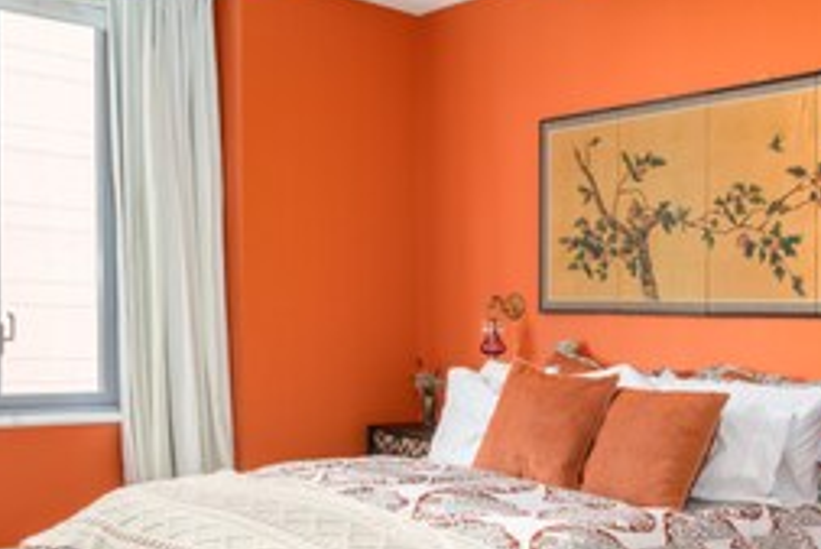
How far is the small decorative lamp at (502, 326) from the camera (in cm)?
488.3
